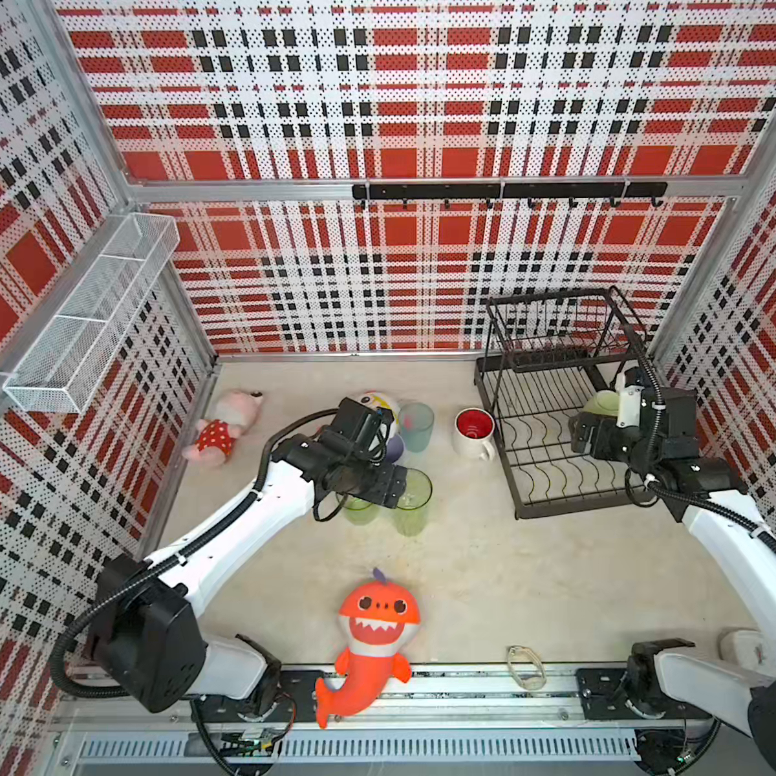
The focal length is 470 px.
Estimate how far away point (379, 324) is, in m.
1.235
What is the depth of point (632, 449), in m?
0.667
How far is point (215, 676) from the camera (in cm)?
54.5
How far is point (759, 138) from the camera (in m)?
0.862
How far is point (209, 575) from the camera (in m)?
0.440
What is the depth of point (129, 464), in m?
0.937
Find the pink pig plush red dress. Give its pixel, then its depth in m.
(217, 434), 1.005 m
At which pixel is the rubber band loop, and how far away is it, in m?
(531, 683), 0.741 m
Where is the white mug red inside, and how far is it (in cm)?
(473, 427), 106.4 cm
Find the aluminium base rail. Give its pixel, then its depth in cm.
(443, 716), 73.6 cm
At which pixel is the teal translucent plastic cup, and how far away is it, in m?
(416, 421), 1.034 m
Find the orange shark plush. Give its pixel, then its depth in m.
(376, 619), 0.766 m
